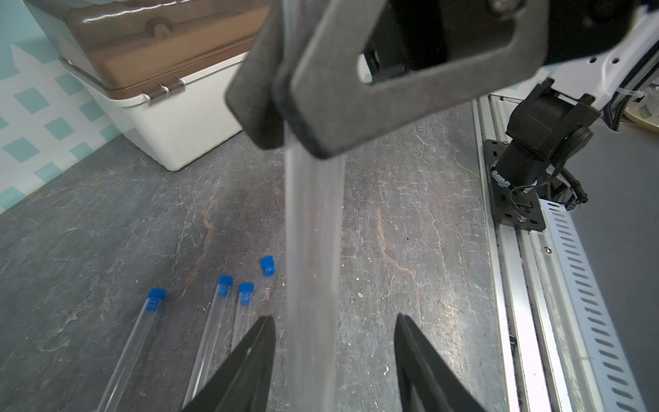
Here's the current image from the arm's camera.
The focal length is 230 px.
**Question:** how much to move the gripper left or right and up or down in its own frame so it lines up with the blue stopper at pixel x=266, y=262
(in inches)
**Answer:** left: 3.4in, down: 4.5in

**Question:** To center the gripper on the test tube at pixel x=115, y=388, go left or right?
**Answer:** left

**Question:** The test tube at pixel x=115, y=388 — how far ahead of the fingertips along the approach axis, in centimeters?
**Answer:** about 6.1cm

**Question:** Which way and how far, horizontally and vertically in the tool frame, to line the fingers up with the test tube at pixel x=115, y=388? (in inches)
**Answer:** left: 8.4in, down: 6.6in

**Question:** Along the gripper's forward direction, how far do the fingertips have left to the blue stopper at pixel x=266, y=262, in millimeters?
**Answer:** about 169mm

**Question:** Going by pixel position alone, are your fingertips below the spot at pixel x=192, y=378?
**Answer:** no

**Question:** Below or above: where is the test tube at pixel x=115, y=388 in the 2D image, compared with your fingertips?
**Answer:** below

